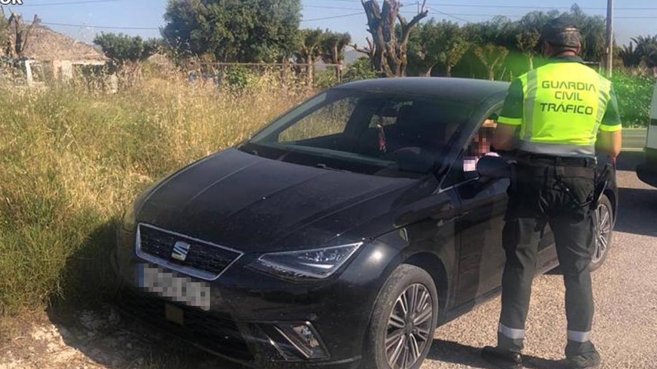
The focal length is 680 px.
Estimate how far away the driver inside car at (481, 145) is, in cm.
425.0
